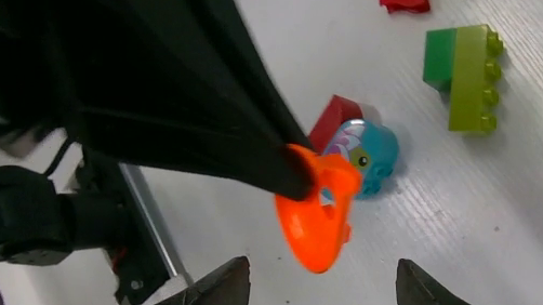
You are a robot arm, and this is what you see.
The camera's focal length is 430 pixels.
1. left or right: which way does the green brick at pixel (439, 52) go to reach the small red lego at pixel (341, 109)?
left
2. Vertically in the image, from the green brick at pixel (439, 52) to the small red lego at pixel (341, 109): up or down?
down
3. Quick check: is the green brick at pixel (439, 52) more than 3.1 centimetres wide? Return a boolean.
False
